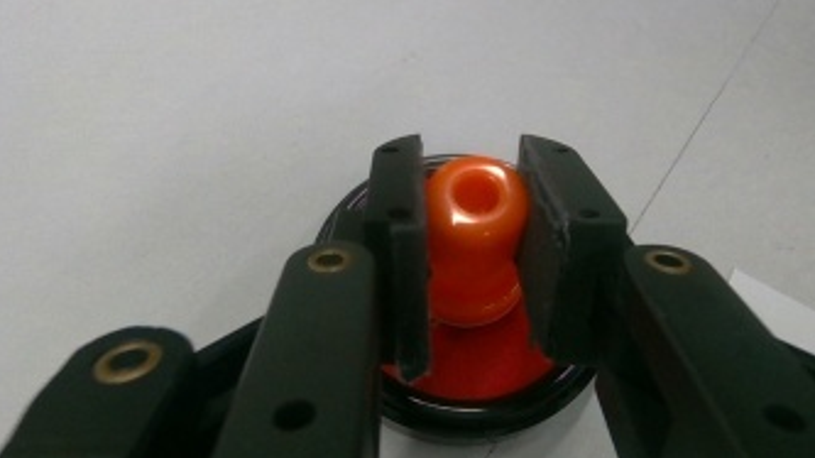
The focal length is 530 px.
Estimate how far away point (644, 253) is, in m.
0.073
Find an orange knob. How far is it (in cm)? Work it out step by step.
Pixel: (473, 189)
Edge pixels: (477, 157), (477, 324)
Apparent span = 324 - 157 = 167 px
True span: about 3.1 cm
Distance from the camera = focal length * true span / apparent span = 530 * 3.1 / 167 = 9.8 cm
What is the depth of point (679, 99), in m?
0.166
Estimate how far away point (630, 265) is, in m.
0.070
